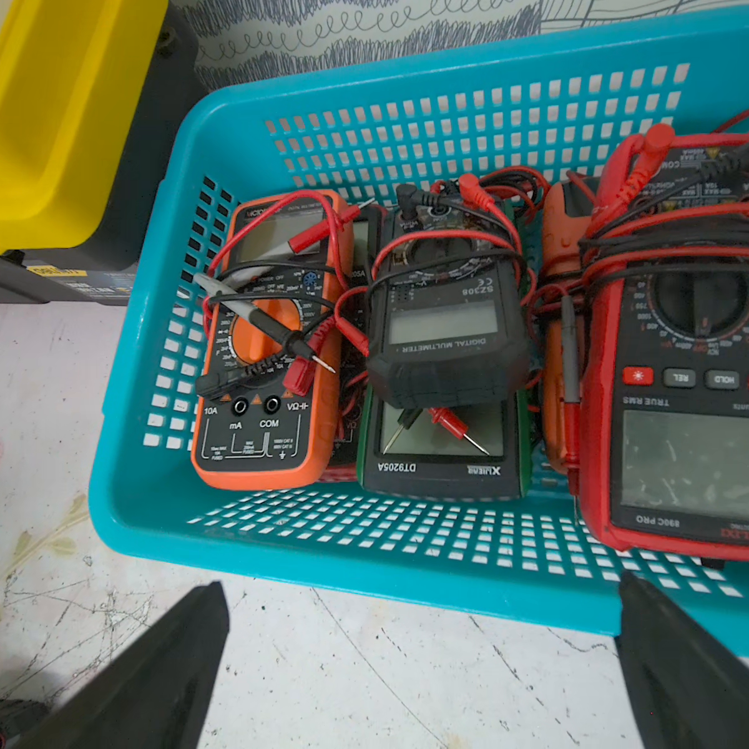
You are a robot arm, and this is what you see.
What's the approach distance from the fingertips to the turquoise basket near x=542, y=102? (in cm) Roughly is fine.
around 22 cm
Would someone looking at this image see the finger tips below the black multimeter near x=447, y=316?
yes
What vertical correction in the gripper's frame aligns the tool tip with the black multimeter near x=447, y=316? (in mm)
27 mm up
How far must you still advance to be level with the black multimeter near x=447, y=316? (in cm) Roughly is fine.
around 11 cm
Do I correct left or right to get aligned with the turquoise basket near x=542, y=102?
right
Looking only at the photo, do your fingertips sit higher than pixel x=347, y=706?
yes
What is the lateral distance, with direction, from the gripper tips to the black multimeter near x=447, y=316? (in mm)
12 mm to the right
